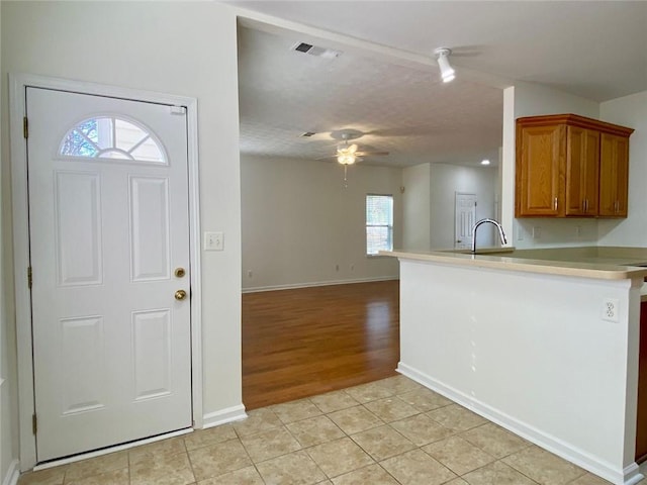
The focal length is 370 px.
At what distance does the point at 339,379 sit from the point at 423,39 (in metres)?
2.74

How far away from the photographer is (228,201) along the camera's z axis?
2373mm

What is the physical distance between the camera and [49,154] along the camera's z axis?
6.32 feet

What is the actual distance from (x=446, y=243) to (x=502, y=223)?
15.1 ft

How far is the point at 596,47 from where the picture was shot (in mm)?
2932

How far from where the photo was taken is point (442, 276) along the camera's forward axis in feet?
9.04

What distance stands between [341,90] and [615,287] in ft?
9.61

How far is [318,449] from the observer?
2119mm

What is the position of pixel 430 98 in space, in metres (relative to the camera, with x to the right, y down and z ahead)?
(1.16, -1.57, 4.06)

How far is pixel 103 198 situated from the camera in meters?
2.05

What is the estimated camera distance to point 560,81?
3.63 m

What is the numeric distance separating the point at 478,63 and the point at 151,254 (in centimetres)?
301

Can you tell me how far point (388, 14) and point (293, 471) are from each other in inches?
110

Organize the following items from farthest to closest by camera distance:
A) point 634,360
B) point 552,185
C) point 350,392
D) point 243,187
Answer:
point 243,187, point 552,185, point 350,392, point 634,360

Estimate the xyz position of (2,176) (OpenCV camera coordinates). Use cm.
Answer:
(-156, -32, 181)

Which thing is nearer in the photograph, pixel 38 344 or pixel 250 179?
pixel 38 344

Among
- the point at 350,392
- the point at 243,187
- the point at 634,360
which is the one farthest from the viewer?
the point at 243,187

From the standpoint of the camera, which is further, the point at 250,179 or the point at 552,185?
the point at 250,179

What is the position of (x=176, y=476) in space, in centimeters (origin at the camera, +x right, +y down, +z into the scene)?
(-75, 119, 190)

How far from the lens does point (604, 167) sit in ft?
12.6

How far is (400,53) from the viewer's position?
2.96 m

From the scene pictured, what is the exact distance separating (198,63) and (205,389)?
2.02 m

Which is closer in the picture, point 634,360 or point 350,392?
point 634,360
